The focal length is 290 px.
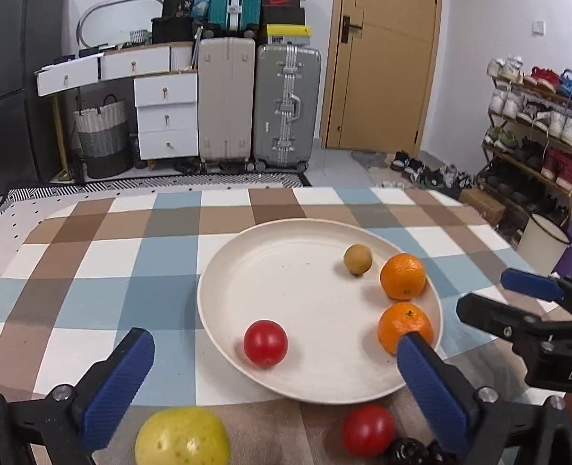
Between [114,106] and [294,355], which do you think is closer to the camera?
[294,355]

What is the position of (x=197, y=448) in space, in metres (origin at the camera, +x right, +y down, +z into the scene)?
(-0.045, 0.111, 0.114)

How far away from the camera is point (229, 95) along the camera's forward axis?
5.065 feet

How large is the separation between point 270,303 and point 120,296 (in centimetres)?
15.5

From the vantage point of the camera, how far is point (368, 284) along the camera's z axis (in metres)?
0.30

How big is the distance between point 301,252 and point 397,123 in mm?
2555

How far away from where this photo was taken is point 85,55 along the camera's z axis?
4.197ft

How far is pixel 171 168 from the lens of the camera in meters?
1.81

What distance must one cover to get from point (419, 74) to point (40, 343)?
2.92 metres

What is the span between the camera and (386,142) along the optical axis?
2.52 metres

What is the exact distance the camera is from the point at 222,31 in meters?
1.44

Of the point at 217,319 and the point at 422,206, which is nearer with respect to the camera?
the point at 217,319

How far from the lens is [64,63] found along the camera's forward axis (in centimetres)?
117.8

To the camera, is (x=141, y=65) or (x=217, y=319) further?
(x=141, y=65)

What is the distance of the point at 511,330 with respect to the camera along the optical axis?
0.566ft

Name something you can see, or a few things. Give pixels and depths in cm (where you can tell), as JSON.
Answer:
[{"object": "yellow-green fruit", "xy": [182, 450], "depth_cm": 11.0}, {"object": "cream plate", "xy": [306, 390]}, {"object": "checked cloth", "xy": [103, 253], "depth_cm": 30.8}, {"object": "red tomato", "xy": [369, 430], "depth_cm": 14.8}]

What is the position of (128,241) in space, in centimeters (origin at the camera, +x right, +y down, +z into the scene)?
(-20.1, 0.9, 33.2)

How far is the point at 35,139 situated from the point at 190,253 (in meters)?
2.02
